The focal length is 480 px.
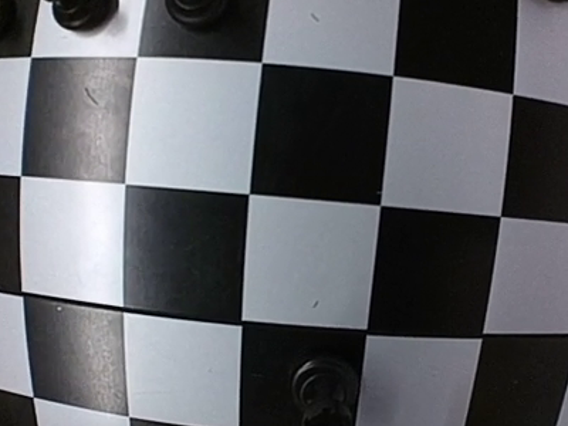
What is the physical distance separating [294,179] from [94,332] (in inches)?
2.66

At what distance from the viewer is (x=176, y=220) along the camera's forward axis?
0.117 m

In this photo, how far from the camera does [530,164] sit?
4.41 inches

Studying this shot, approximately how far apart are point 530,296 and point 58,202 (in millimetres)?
127

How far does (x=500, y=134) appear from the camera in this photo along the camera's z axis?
11.1cm

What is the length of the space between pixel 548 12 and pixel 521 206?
53mm

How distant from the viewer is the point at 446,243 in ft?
0.377

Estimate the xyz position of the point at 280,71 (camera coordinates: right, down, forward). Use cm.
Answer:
(-0.1, -3.3, 11.2)

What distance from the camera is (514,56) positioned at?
10.9 cm

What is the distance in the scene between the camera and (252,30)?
11.1cm

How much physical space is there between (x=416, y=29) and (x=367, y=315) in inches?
2.85

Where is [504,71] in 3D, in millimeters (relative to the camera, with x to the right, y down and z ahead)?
(55, -36, 109)

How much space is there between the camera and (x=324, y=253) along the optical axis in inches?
4.59

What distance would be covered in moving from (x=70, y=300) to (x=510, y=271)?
4.60 inches

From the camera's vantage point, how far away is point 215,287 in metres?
0.119

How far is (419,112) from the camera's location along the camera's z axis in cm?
11.2

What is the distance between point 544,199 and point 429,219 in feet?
0.106

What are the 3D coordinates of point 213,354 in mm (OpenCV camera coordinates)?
(-19, 36, 121)
